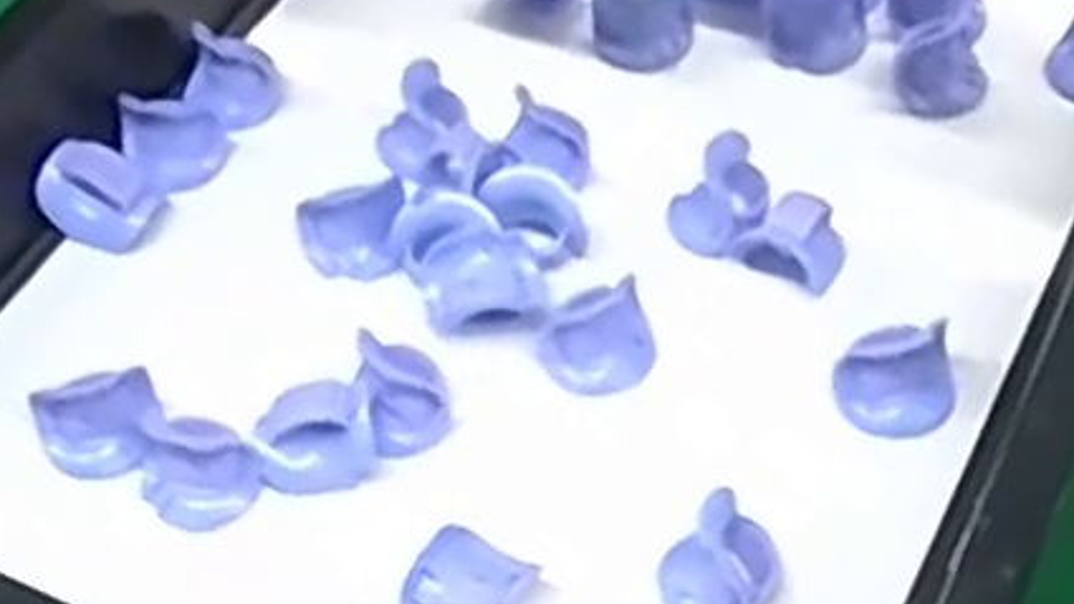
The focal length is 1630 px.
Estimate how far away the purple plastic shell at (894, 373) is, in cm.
50.2
